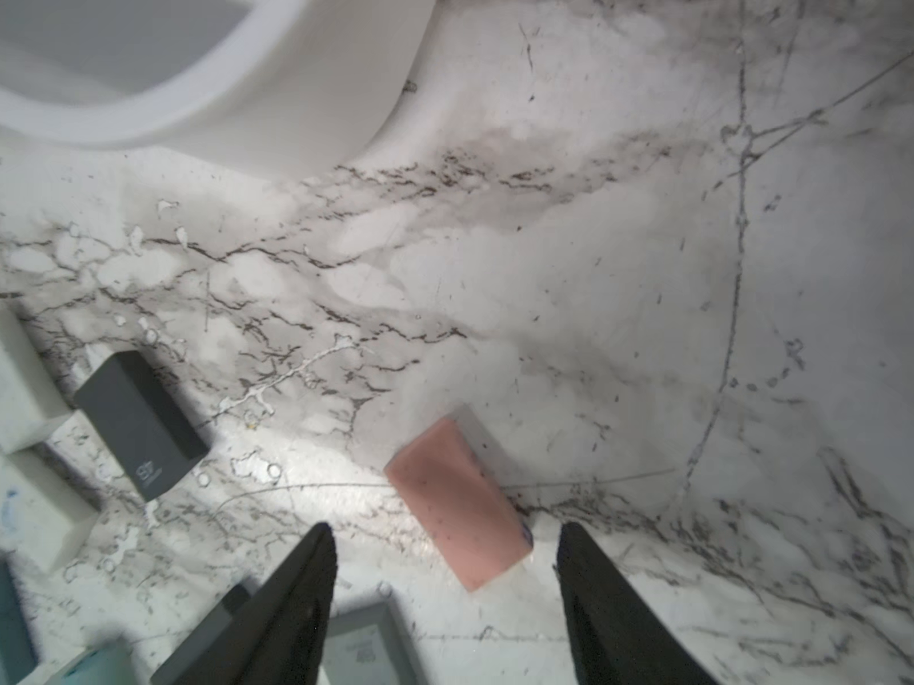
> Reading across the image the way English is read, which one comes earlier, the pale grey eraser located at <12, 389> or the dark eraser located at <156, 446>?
the pale grey eraser
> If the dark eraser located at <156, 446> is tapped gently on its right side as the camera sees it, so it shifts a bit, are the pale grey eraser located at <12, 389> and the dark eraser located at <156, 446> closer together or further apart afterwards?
closer together
